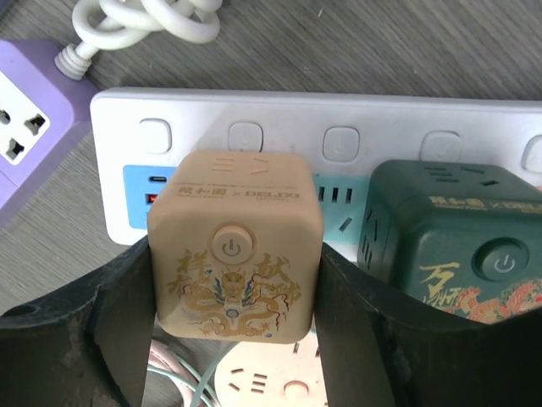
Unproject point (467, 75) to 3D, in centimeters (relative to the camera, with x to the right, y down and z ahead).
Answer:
(9.1, -6.0, 17.7)

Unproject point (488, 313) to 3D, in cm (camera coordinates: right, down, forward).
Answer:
(6.9, 3.5, 12.2)

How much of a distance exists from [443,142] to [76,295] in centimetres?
15.0

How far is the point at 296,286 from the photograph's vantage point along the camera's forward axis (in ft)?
0.397

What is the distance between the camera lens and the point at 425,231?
0.113 m

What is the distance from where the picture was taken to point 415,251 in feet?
0.380

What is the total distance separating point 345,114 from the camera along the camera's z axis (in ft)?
0.519

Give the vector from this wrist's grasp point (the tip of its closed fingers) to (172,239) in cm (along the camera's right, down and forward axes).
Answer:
(-1.8, -0.6, -3.3)

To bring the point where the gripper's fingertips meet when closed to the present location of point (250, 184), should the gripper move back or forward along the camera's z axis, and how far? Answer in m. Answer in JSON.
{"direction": "back", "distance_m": 0.022}

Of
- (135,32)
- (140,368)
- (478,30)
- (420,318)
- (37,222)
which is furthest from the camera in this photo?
(37,222)

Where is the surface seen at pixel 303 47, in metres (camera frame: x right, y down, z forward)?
(0.015, -0.074, 0.175)

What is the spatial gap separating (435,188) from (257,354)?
14.0cm

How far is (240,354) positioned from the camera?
0.213 meters

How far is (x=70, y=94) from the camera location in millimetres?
163

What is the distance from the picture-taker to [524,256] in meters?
0.112

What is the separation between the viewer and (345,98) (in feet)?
0.521

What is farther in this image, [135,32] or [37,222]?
[37,222]

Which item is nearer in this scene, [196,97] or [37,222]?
[196,97]

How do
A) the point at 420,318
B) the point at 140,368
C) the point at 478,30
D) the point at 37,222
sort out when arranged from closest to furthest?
1. the point at 420,318
2. the point at 140,368
3. the point at 478,30
4. the point at 37,222

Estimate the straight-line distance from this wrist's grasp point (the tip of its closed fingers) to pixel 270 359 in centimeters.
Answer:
9.9

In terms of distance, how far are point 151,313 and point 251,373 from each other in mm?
117

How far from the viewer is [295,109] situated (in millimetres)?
158

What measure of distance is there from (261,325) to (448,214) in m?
0.070

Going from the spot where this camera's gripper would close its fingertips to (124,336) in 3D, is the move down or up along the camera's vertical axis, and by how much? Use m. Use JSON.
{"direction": "down", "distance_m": 0.019}

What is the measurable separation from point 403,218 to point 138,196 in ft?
0.396

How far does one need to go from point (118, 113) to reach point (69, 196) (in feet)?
0.264
